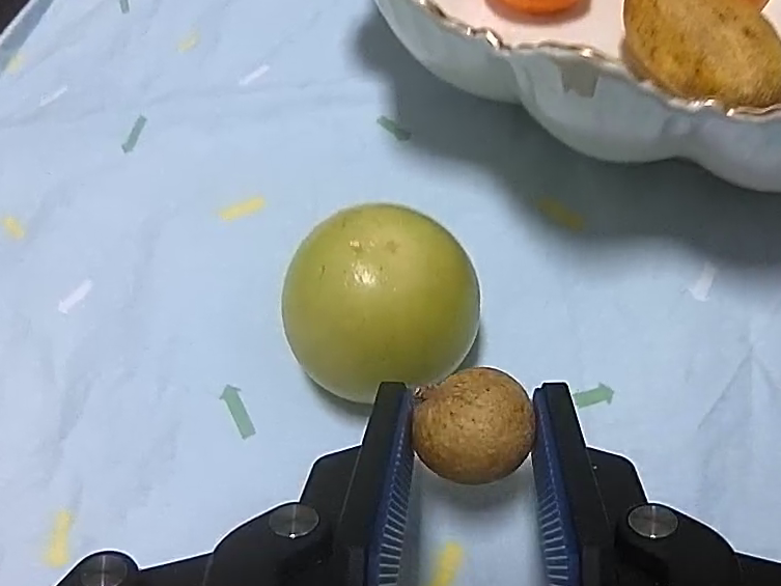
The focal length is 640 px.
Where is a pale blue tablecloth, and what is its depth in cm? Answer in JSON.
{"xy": [64, 200], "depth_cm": 19.4}
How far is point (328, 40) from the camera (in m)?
0.249
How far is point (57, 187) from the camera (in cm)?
19.8
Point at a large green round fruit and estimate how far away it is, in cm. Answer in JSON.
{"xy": [381, 316], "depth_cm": 13.2}
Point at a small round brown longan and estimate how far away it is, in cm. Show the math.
Pixel: (474, 425)
Edge pixels: (473, 367), (473, 484)
Size in pixels = 484 - 367 = 117 px
Actual size ≈ 2.1 cm
Depth = focal length · actual size / size in pixels = 640 · 2.1 / 117 = 11.5 cm
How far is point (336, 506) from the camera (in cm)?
8.0
